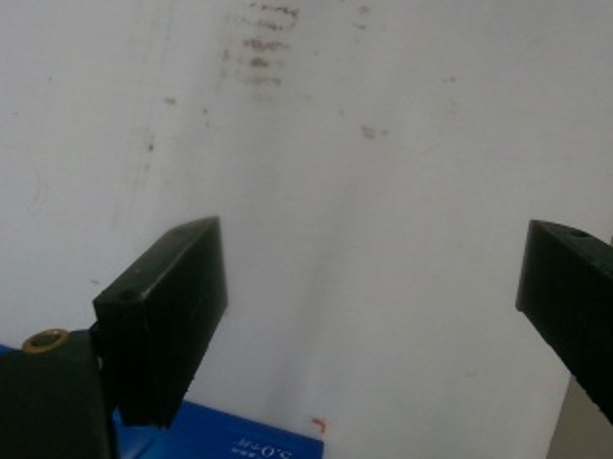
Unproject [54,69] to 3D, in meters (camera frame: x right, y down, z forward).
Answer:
(-0.159, -0.101, 0.272)

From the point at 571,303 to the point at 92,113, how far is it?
0.28m

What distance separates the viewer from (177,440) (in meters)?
0.23

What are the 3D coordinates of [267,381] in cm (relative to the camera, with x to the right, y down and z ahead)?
(-2.5, 9.7, 26.6)

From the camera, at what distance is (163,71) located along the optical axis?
0.27 m

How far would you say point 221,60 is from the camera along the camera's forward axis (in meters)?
0.26

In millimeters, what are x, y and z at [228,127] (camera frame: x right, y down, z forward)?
(-48, -64, 263)

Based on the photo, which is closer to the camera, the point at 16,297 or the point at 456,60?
the point at 456,60

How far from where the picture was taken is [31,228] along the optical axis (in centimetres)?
27.7

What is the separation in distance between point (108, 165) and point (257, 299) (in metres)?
0.13

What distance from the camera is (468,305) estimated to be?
253 mm

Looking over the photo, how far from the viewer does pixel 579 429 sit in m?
0.33

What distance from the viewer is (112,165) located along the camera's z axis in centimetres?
27.1

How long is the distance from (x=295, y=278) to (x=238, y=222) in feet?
0.16

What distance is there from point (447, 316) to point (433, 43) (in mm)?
169

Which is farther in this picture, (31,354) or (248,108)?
(248,108)

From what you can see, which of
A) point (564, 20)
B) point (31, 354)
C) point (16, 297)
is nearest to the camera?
point (31, 354)

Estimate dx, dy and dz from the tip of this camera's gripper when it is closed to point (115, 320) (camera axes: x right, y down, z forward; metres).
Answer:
(-0.047, 0.007, -0.045)

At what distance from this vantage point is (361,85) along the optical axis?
25.4cm

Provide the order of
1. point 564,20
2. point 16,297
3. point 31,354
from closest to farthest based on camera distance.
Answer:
point 31,354
point 564,20
point 16,297

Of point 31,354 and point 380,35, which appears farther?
point 380,35

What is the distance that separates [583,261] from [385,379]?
0.20 meters

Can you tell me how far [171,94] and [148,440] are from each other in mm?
201

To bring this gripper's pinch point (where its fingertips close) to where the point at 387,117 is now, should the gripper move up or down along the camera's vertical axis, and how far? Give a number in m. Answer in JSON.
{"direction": "up", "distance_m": 0.077}

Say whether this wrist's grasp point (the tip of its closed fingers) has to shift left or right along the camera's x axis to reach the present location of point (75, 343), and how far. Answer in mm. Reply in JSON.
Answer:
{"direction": "left", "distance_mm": 52}

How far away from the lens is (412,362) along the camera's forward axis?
0.846ft

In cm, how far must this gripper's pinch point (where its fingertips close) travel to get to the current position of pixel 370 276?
14.9
